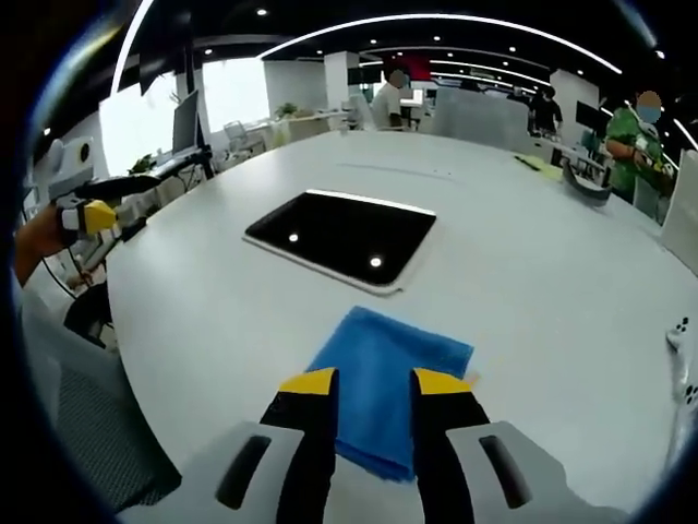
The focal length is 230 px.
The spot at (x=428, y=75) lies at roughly 192.8 cm from the camera.
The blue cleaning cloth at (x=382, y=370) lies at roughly 13.7 cm from the camera.
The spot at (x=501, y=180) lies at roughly 43.6 cm from the camera.
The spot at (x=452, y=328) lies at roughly 17.1 cm from the camera.
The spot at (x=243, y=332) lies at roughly 17.7 cm from the camera.
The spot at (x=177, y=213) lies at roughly 42.7 cm from the camera.
